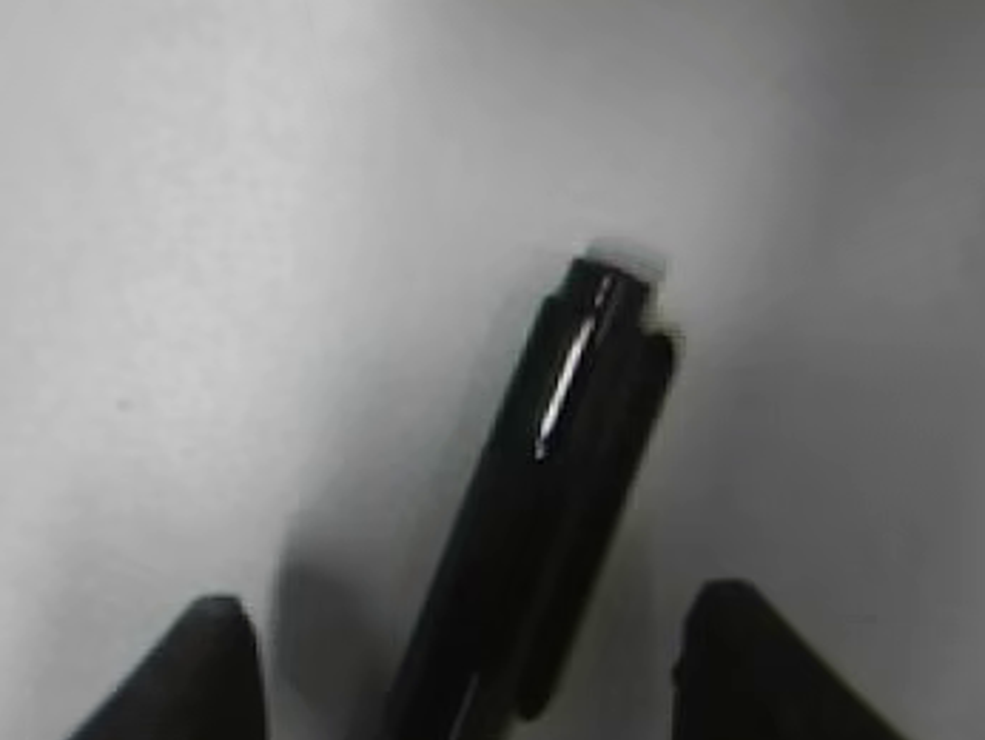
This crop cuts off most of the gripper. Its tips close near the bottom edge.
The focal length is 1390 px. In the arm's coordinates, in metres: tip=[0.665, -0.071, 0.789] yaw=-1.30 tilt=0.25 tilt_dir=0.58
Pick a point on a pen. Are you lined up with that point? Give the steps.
Pen: pixel (476, 636)
Going straight down, the gripper lands at: (475, 687)
Offset right in the picture ~ 0.000 m
Offset up in the picture ~ 0.005 m
Picture right, in the arm's axes = (cos(yaw), sin(yaw)) = (cos(-1.30), sin(-1.30)) = (0.267, -0.964)
Picture up, in the arm's axes = (-sin(yaw), cos(yaw)) = (0.964, 0.267)
Move = offset right * picture right + offset up * picture up = 0.000 * (0.267, -0.964) + 0.005 * (0.964, 0.267) = (0.005, 0.001) m
Goal = tip + move = (0.665, -0.071) + (0.005, 0.001) = (0.670, -0.070) m
Distance to move = sqrt(0.005**2 + 0.001**2) = 0.005 m
Lined up (within 0.02 m)? 0.005 < 0.02, so yes
